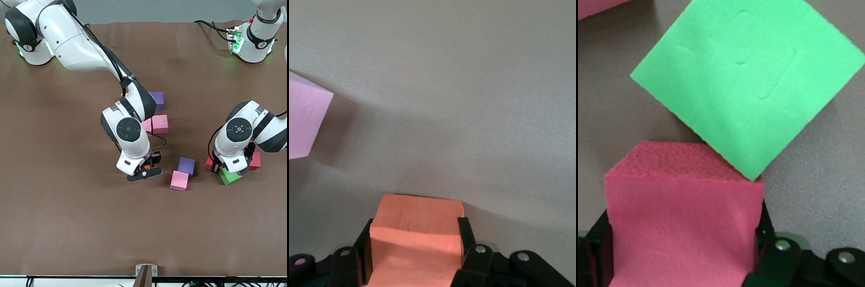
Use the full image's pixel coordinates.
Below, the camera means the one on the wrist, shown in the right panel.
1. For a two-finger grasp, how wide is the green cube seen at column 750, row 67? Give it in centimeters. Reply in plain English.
Measured across, the green cube seen at column 750, row 67 comes to 5.9cm.
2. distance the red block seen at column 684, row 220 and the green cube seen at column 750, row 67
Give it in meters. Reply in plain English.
The Euclidean distance from the red block seen at column 684, row 220 to the green cube seen at column 750, row 67 measures 0.061m.
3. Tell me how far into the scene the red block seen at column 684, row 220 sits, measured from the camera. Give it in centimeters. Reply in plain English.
The estimated depth of the red block seen at column 684, row 220 from the camera is 12.5cm.
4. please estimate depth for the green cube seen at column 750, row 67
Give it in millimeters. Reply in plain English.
The green cube seen at column 750, row 67 is at a depth of 119mm.
